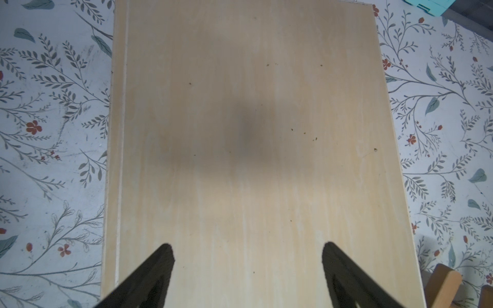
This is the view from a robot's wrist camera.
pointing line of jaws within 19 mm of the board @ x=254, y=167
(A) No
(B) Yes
(B) Yes
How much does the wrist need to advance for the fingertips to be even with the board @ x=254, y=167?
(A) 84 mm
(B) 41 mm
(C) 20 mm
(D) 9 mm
(A) 84 mm
